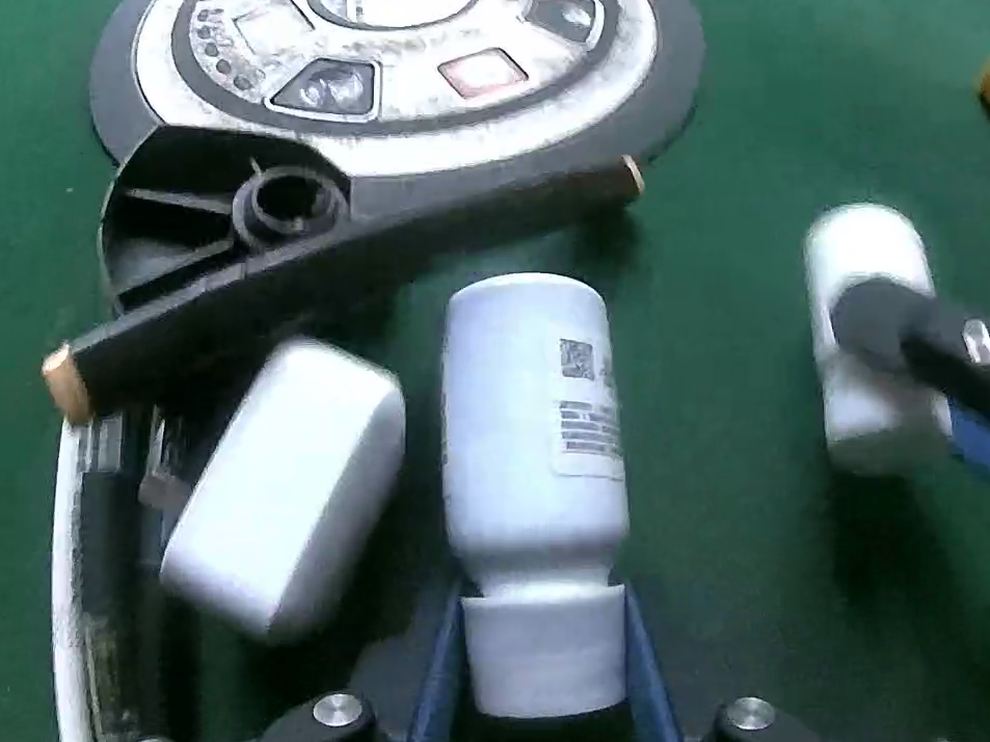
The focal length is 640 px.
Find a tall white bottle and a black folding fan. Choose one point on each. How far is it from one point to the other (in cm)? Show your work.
Tall white bottle: pixel (534, 414), depth ≈ 10.6 cm
Black folding fan: pixel (300, 268), depth ≈ 10.1 cm
Offset across the image ≈ 4.7 cm
Depth offset = 10.6 - 10.1 = 0.5 cm
Distance = √(offset across the image² + depth offset²) = √(4.7² + 0.5²) = 4.7 cm
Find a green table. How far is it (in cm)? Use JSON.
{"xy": [757, 518], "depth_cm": 14.7}
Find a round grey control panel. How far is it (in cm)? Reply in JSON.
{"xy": [394, 19], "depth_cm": 18.3}
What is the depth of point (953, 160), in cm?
21.6
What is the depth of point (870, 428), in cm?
11.9
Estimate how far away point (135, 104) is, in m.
0.157
